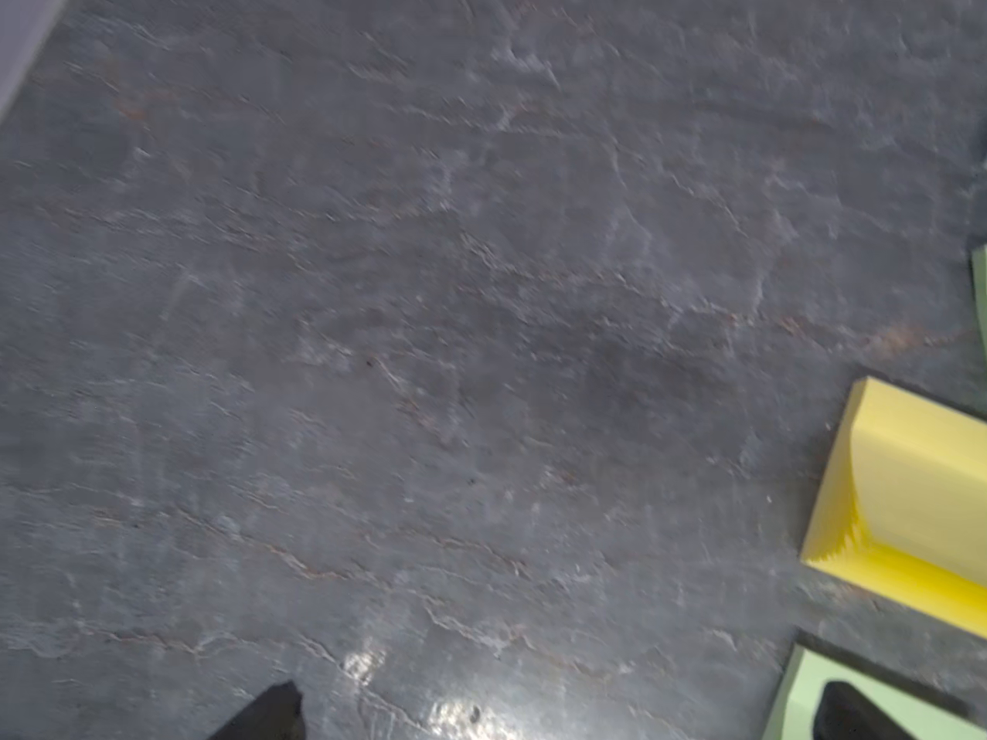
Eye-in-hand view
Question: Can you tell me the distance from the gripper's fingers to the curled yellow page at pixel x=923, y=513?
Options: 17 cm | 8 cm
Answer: 17 cm

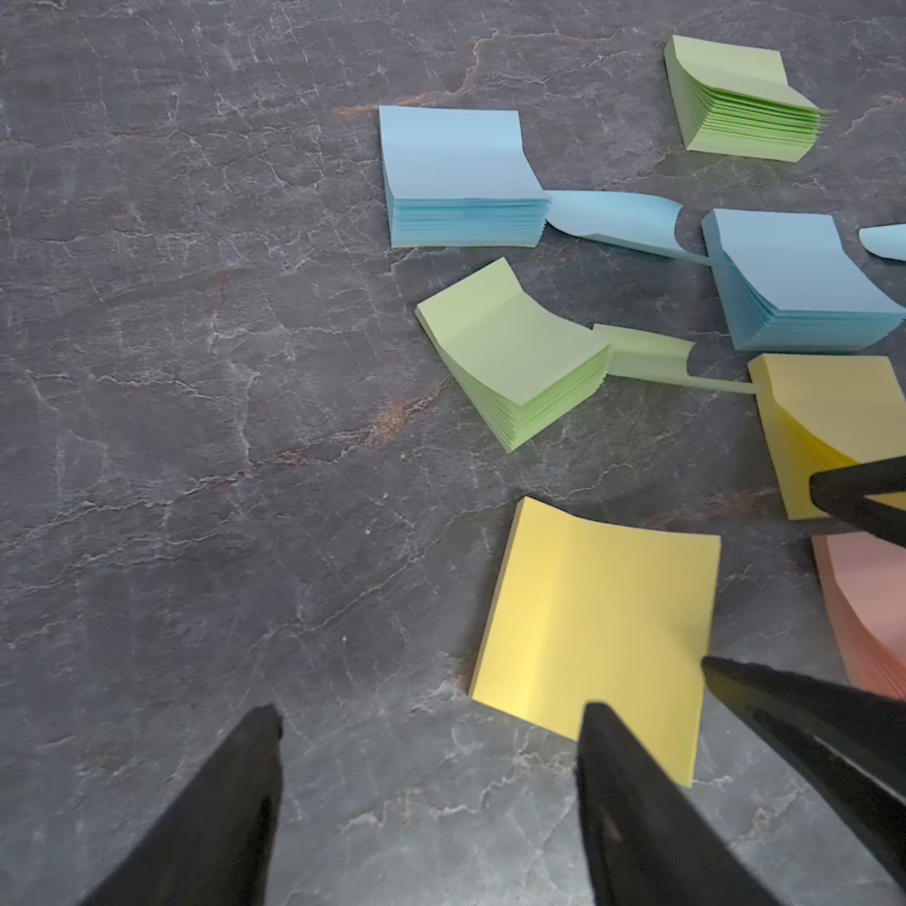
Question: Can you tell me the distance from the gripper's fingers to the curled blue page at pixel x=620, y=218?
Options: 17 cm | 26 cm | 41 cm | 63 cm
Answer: 26 cm

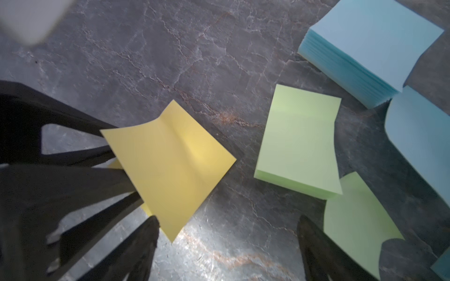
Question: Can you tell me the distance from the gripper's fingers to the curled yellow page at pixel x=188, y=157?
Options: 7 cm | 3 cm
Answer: 7 cm

